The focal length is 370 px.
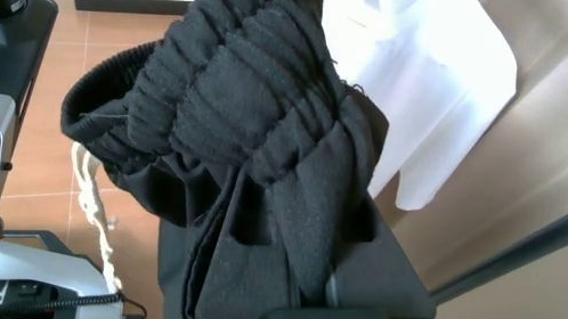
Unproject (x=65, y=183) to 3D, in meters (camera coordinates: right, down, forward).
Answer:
(-0.822, 0.093, 1.334)

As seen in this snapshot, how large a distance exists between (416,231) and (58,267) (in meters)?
0.89

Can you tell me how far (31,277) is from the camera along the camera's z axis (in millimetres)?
885

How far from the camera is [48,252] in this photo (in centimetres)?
92.8

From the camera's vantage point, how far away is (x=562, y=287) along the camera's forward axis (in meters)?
0.55

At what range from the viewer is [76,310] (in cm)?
89.1

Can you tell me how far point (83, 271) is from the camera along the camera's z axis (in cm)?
95.5

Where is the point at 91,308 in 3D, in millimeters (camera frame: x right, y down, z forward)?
(-481, 373, 901)

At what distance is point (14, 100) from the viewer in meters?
0.42

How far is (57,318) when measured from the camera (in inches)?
34.37

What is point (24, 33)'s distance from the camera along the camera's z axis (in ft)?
1.55

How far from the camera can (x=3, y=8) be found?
454mm

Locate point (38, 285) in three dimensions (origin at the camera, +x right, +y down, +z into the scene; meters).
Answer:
(-0.618, 0.318, 0.894)
